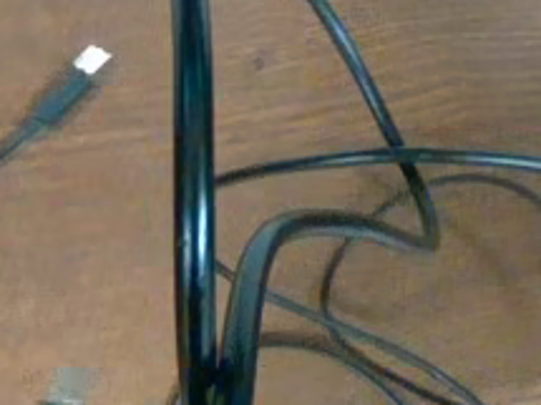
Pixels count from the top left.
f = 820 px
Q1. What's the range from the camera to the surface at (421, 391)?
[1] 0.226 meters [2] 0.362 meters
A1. [2]

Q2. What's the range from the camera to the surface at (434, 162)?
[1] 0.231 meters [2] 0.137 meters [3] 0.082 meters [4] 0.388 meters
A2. [4]

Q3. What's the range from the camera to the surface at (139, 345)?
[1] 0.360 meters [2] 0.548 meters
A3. [1]

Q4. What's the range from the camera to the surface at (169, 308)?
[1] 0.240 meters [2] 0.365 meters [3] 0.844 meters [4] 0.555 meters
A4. [2]

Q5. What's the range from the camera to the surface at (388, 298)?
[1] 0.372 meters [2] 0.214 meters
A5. [1]

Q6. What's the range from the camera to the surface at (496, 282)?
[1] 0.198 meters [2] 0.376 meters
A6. [2]

